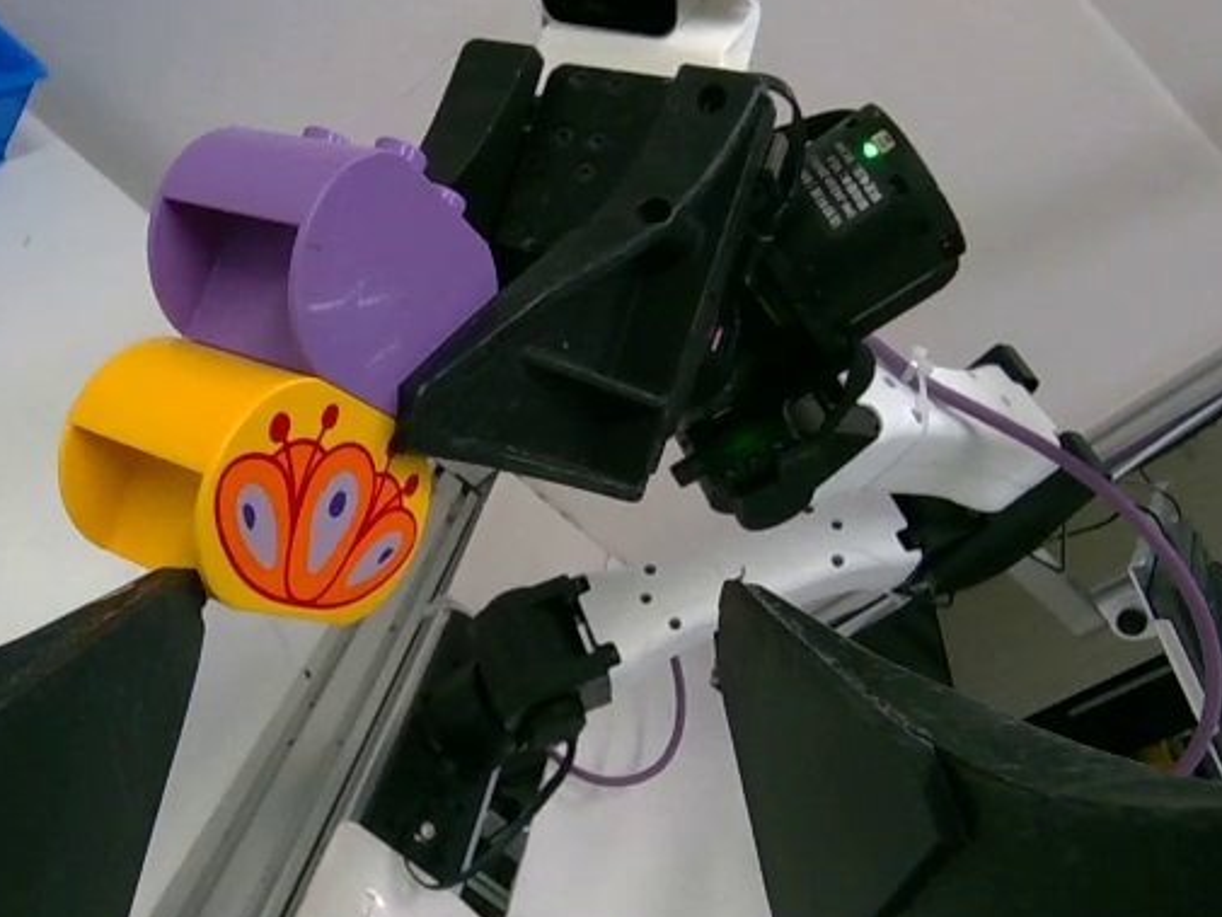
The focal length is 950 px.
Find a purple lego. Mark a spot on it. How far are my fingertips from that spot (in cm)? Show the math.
Where the fingertips would meet: at (452, 599), depth ≈ 14.9 cm
Purple lego: at (310, 255), depth ≈ 13.8 cm
Forward = object depth − fingertip depth = 13.8 − 14.9 = -1.1 cm
Right of the fingertips ≈ -2.0 cm
Down from the fingertips ≈ -5.1 cm
Total distance = √(forward² + right² + down²) = √((-1.1)² + (-2.0)² + (-5.1)²) = 5.6 cm
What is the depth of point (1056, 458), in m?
0.460
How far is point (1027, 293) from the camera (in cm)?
67.2
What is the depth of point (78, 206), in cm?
72.4
